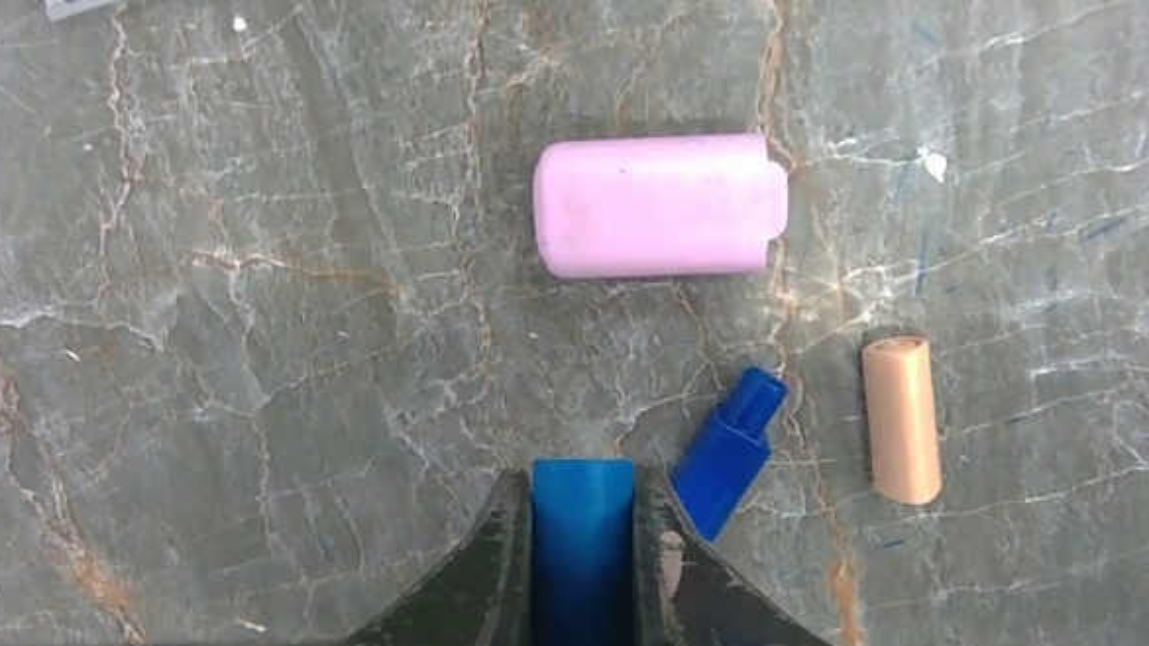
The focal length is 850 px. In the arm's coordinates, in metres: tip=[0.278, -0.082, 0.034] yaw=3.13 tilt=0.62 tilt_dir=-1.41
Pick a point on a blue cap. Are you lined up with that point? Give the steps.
Blue cap: pixel (727, 454)
Where the gripper would land if lowered straight down: (587, 485)
Gap right in the picture ≈ 0.024 m
Gap up in the picture ≈ 0.001 m
Picture right, in the arm's axes = (cos(yaw), sin(yaw)) = (cos(3.13), sin(3.13)) = (-1.000, 0.012)
Picture up, in the arm's axes = (-sin(yaw), cos(yaw)) = (-0.012, -1.000)
Move = gap right × picture right + gap up × picture up = 0.024 × (-1.000, 0.012) + 0.001 × (-0.012, -1.000) = (-0.024, -0.001) m
Goal = tip + move = (0.278, -0.082) + (-0.024, -0.001) = (0.254, -0.083) m
Length of the move = √((-0.024)² + (-0.001)²) = 0.024 m
Lined up (within 0.02 m)? 0.024 ≥ 0.02, so no
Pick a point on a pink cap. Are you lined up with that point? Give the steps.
Pink cap: pixel (651, 205)
Where the gripper would land if lowered straight down: (587, 485)
Gap right in the picture ≈ 0.010 m
Gap up in the picture ≈ 0.048 m
Picture right, in the arm's axes = (cos(yaw), sin(yaw)) = (cos(3.13), sin(3.13)) = (-1.000, 0.012)
Picture up, in the arm's axes = (-sin(yaw), cos(yaw)) = (-0.012, -1.000)
Move = gap right × picture right + gap up × picture up = 0.010 × (-1.000, 0.012) + 0.048 × (-0.012, -1.000) = (-0.011, -0.048) m
Goal = tip + move = (0.278, -0.082) + (-0.011, -0.048) = (0.267, -0.130) m
Length of the move = √((-0.011)² + (-0.048)²) = 0.049 m
Lined up (within 0.02 m)? 0.049 ≥ 0.02, so no
